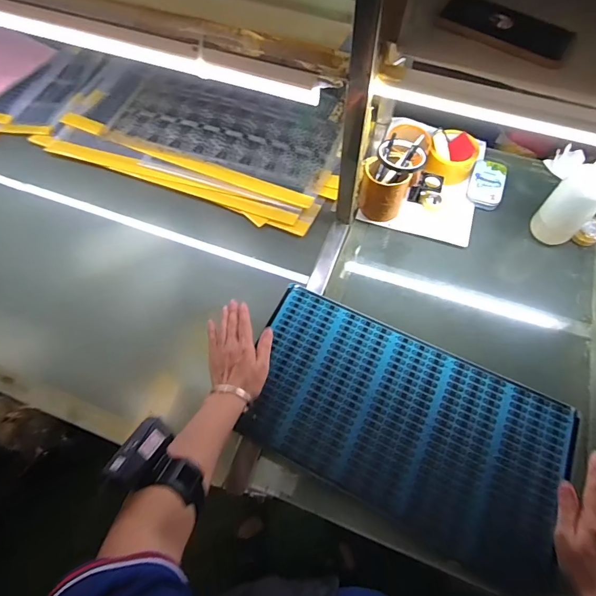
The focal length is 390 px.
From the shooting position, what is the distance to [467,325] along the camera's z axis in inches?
26.39

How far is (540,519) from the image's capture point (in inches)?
20.94

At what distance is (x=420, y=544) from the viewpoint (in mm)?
528

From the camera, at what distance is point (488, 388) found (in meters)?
0.612

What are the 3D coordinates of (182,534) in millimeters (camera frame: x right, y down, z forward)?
(-111, 228, 392)

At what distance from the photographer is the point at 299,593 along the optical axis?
289 mm

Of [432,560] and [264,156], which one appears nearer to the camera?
[432,560]

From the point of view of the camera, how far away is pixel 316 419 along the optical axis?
1.953ft

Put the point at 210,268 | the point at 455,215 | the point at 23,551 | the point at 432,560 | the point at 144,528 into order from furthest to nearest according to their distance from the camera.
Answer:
1. the point at 23,551
2. the point at 210,268
3. the point at 455,215
4. the point at 432,560
5. the point at 144,528

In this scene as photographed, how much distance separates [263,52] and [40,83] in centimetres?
78.2

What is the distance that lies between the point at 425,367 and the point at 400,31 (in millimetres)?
479

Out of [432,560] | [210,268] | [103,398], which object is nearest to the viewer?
[432,560]

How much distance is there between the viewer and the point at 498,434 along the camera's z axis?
1.912 feet

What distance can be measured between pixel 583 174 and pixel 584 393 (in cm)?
34.8

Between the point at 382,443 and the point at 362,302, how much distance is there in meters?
0.235

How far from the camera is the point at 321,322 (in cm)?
66.3

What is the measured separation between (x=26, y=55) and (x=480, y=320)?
4.220 ft

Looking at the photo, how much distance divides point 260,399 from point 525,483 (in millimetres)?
394

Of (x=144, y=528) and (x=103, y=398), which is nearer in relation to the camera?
(x=144, y=528)

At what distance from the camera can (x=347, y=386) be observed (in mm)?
617

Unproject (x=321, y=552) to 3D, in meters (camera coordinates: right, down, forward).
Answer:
(0.070, 0.762, 1.213)

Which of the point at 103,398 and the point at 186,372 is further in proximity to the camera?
the point at 186,372

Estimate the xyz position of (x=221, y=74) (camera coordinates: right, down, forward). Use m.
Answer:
(-0.107, -0.312, 0.538)
